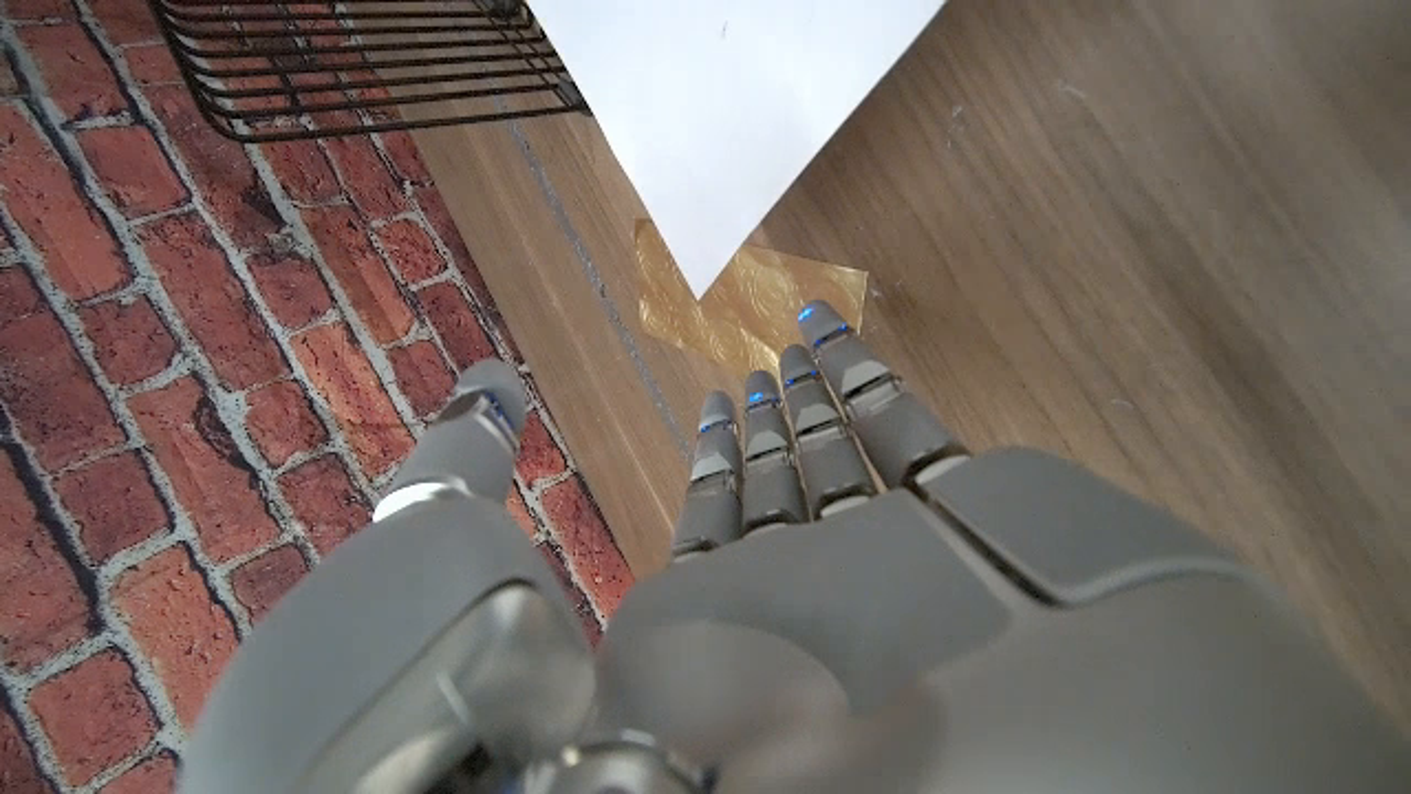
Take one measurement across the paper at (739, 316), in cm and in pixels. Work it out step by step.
Real span ~ 7.4 cm
Edges: (728, 366), (755, 248)
Span in pixels = sqrt((755 - 728)**2 + (366 - 248)**2) = 121 px
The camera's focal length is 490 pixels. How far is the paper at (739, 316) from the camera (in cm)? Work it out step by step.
Depth = focal length * real span / span in pixels = 490 * 7.4 / 121 = 30.0 cm
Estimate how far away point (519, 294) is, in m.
0.568
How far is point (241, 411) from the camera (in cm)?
50.6
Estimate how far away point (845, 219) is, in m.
0.215
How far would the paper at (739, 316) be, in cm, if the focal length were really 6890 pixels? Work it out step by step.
Depth = focal length * real span / span in pixels = 6890 * 7.4 / 121 = 421.4 cm
